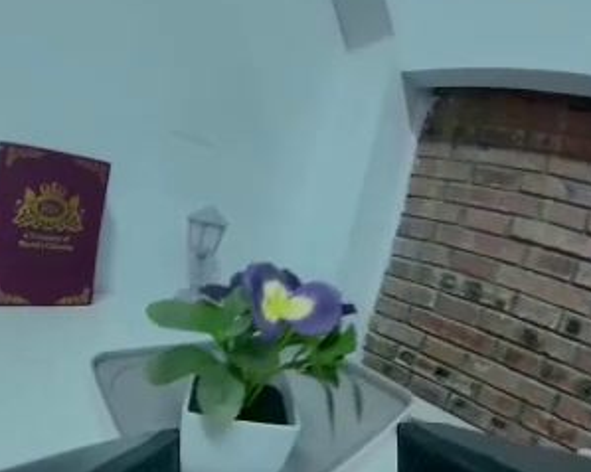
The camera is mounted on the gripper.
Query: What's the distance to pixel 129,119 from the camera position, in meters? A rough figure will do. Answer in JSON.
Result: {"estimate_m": 0.45}
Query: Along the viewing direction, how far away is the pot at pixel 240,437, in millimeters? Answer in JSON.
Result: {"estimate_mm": 148}
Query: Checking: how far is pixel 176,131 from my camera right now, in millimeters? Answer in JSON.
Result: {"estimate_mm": 511}
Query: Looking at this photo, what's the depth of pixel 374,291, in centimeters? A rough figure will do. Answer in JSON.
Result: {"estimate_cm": 82}
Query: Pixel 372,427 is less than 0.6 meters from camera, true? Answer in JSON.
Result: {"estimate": true}
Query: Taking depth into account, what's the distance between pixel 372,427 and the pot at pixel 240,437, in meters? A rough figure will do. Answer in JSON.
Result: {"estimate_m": 0.15}
